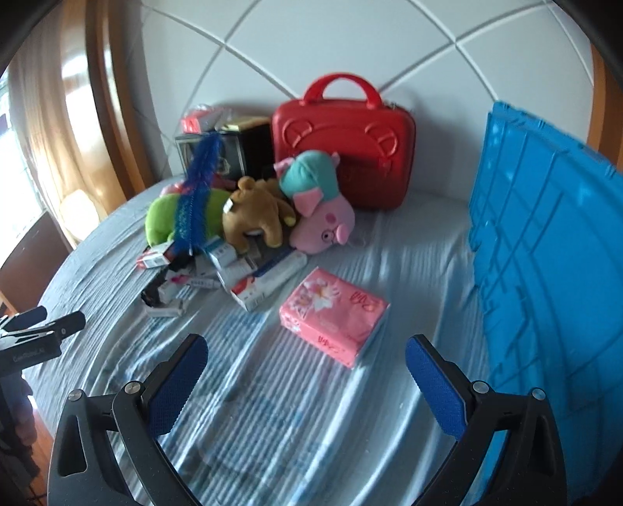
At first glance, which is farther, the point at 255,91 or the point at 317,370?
the point at 255,91

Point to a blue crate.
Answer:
[545,249]

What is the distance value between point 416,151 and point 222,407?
0.663 metres

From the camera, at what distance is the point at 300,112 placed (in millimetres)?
395

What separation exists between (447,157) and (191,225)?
608 mm

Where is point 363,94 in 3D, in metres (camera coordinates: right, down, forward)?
(0.131, -0.400, 0.446)

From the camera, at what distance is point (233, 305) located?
1.174 feet

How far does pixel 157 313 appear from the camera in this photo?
338mm

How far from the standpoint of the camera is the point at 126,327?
1.069 ft

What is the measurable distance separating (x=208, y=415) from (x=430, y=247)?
1.522 ft

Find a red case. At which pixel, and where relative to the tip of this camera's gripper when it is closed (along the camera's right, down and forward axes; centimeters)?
(343, 136), offset (6.6, -27.9, 27.2)

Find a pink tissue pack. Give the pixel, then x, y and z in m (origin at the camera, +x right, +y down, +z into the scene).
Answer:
(335, 311), at (0.034, 0.055, 0.285)

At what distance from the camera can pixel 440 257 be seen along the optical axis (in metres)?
0.404

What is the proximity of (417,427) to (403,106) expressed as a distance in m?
0.625

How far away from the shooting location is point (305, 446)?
0.214 m

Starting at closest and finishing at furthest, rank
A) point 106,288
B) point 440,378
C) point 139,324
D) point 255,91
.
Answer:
point 440,378
point 139,324
point 106,288
point 255,91

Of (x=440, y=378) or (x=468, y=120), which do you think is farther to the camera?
(x=468, y=120)

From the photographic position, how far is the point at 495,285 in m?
0.217

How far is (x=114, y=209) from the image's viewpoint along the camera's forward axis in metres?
0.844

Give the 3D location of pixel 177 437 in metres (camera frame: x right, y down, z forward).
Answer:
(-0.164, 0.216, 0.212)
